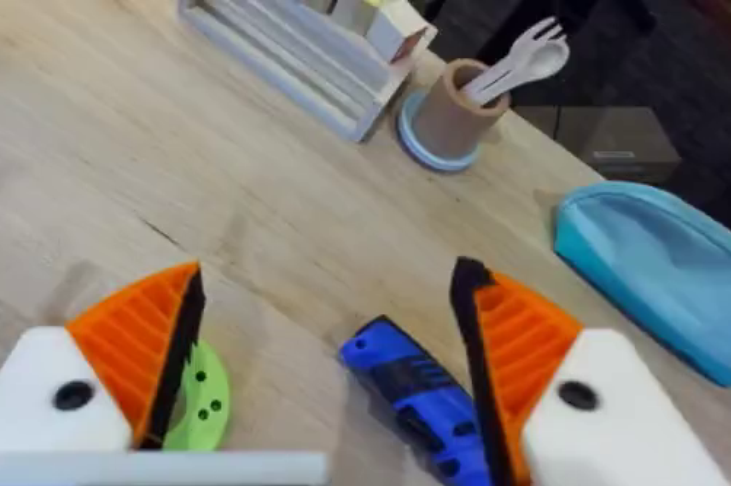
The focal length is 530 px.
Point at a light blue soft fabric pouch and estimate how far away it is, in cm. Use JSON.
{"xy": [666, 277], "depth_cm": 43.4}
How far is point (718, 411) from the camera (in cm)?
46.2
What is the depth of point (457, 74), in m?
0.42
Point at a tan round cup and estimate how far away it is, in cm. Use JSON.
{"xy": [447, 122], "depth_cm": 42.0}
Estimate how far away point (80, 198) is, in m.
0.35
